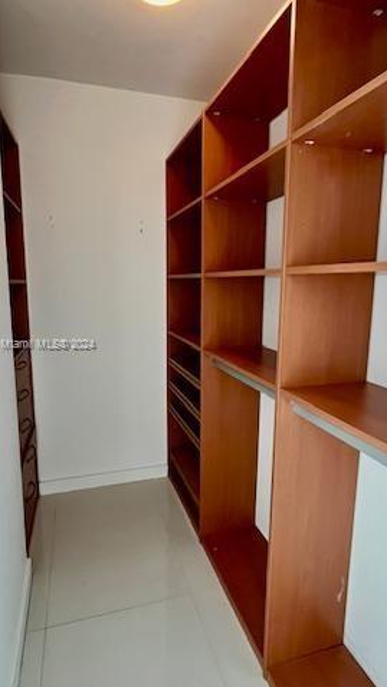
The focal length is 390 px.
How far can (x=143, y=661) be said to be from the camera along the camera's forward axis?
1464 millimetres

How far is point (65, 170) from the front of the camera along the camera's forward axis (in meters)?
2.34

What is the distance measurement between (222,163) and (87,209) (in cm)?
100

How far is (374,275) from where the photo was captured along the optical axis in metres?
1.26

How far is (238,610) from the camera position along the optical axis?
5.39ft

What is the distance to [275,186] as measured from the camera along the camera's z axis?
1612 millimetres

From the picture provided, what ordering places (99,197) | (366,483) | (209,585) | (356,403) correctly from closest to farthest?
(356,403)
(366,483)
(209,585)
(99,197)

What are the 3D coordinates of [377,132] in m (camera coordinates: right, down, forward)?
(0.49, -0.56, 1.05)

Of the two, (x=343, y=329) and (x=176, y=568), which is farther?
(x=176, y=568)

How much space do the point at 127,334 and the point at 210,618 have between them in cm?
164

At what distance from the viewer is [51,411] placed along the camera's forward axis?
2516 millimetres

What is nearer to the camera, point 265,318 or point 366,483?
point 366,483

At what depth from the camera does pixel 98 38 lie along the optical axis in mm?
1819

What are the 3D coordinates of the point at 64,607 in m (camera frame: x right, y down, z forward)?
(-0.57, 1.16, 1.70)

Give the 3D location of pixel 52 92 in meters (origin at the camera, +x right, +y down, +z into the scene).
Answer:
(-0.81, -1.44, 2.24)

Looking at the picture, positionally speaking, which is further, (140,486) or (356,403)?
(140,486)

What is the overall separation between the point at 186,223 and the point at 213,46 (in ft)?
3.14

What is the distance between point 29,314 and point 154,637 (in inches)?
71.1

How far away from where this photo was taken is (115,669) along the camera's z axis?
1437 millimetres

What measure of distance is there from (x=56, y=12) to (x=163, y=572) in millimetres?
2567

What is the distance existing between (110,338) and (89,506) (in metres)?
1.08

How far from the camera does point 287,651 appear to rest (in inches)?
56.0

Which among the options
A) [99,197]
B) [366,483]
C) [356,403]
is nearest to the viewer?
[356,403]
